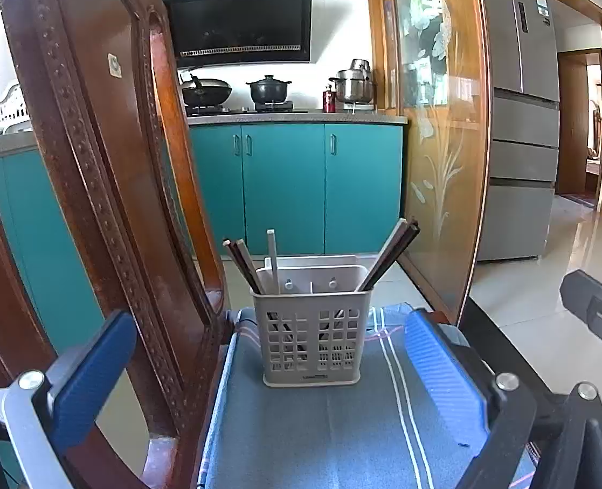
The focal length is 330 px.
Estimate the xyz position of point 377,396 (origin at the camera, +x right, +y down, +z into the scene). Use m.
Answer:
(0.107, 0.207, 0.408)

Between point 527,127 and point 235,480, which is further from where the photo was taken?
point 527,127

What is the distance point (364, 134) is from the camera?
5.293ft

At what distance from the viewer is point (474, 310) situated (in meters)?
1.335

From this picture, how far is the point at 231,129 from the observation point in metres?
1.552

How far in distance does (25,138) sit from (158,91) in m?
0.484

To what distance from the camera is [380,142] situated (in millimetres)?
1635

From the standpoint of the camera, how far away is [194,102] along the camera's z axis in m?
1.622

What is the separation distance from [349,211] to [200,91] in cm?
102.7

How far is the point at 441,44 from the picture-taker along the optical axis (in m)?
1.120

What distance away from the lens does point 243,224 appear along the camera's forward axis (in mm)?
1739

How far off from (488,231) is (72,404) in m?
1.972

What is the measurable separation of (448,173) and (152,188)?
123.4 centimetres

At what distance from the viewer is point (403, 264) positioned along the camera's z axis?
174.2 cm

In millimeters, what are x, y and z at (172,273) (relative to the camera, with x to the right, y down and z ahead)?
(-133, 32, 328)

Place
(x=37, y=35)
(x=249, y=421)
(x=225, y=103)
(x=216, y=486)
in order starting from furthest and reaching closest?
(x=225, y=103)
(x=249, y=421)
(x=216, y=486)
(x=37, y=35)

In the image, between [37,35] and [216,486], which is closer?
[37,35]

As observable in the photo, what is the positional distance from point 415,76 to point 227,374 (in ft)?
5.242

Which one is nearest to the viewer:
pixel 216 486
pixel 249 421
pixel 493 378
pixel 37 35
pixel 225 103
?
pixel 493 378

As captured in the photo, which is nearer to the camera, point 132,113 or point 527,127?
point 132,113

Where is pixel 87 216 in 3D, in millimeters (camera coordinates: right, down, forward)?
(-145, -17, 191)

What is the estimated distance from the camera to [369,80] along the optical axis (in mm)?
1869

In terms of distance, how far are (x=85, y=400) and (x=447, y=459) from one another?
382mm
